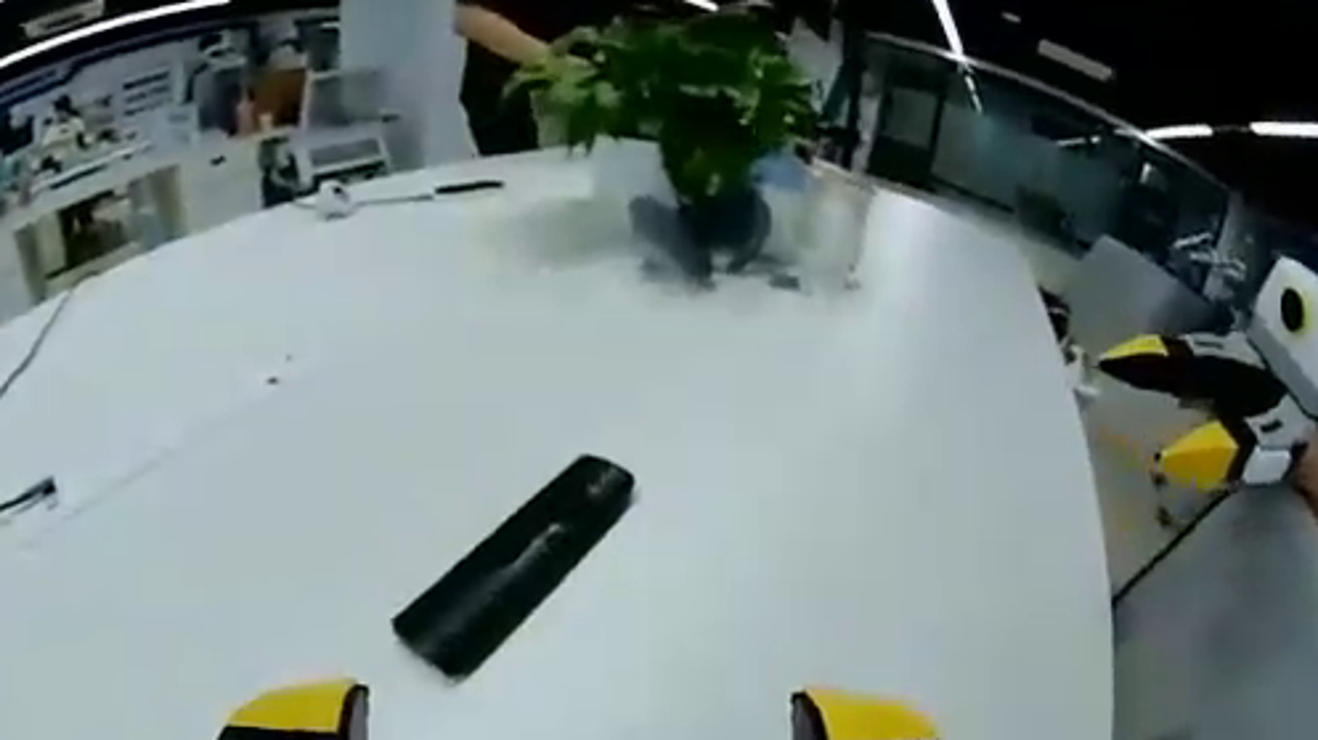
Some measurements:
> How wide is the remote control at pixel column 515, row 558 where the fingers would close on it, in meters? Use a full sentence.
Width-wise, the remote control at pixel column 515, row 558 comes in at 0.041 meters.
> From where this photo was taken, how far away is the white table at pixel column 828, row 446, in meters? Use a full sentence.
In camera coordinates, the white table at pixel column 828, row 446 has a depth of 0.362 meters.
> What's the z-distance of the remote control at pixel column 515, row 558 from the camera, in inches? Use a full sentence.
The remote control at pixel column 515, row 558 has a depth from the camera of 10.2 inches.
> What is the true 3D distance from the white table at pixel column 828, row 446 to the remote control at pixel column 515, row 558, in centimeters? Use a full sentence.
Going straight from the white table at pixel column 828, row 446 to the remote control at pixel column 515, row 558 covers 23.0 centimeters.
